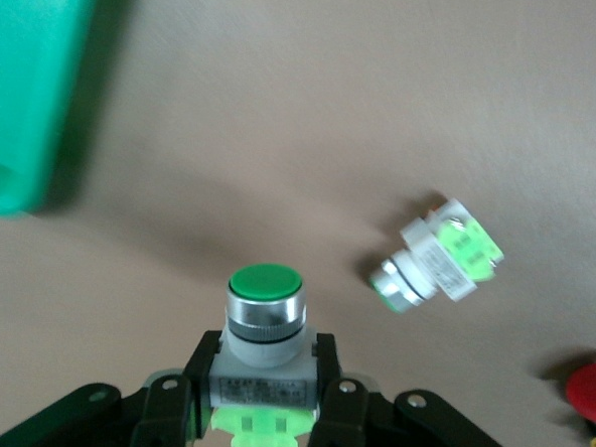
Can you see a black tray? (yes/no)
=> no
What's the camera's distance to pixel 349,152, in millimetres? A rough figure will do. Use a full sentence.
=> Pixel 349,152 is at a depth of 211 millimeters.
Where along the depth axis is the green button at 263,290, counting from the camera, in millimetres? A rough figure will do. Use a full sentence.
=> The green button at 263,290 is at a depth of 130 millimeters.
Distance from camera to pixel 464,127: does it exceed 120 millimeters? (yes/no)
=> yes
Camera distance of the green tray, in millimetres? A rough figure will do. Use a full sentence.
=> The z-distance from the camera to the green tray is 214 millimeters.
